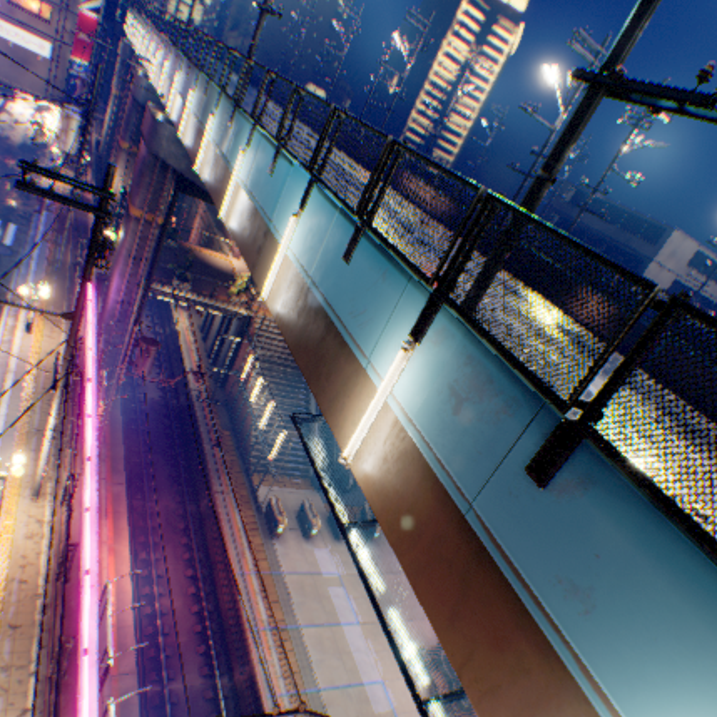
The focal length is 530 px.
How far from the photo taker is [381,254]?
302 inches

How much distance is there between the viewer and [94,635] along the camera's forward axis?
494 inches

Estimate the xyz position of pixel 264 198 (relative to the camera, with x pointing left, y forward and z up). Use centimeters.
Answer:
(206, 1251, 346)

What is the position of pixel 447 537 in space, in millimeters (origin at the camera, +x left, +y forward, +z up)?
(-925, 5338, -1875)

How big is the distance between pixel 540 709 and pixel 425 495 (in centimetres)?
234

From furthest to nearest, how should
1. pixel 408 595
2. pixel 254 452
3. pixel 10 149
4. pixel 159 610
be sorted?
pixel 10 149 → pixel 254 452 → pixel 408 595 → pixel 159 610

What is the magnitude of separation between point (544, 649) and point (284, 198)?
9.67m

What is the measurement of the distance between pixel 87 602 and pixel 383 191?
1197cm

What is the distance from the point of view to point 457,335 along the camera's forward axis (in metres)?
5.92

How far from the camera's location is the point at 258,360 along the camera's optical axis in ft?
113

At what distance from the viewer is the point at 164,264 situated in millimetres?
36098

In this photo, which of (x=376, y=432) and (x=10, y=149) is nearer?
(x=376, y=432)

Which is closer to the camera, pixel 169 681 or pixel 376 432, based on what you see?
pixel 376 432

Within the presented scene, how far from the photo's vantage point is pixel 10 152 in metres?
42.7

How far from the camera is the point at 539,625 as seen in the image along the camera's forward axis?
4190 millimetres

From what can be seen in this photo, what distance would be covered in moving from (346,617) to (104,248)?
19942 millimetres

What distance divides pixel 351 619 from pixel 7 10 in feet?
222

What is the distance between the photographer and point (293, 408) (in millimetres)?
34400

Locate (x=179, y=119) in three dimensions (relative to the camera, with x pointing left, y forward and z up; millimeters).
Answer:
(7592, 24515, 9966)

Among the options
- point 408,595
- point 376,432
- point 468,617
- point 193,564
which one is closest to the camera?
point 468,617

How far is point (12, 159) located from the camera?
41.6 meters

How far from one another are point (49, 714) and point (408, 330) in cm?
1055

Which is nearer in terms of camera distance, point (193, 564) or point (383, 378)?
point (383, 378)
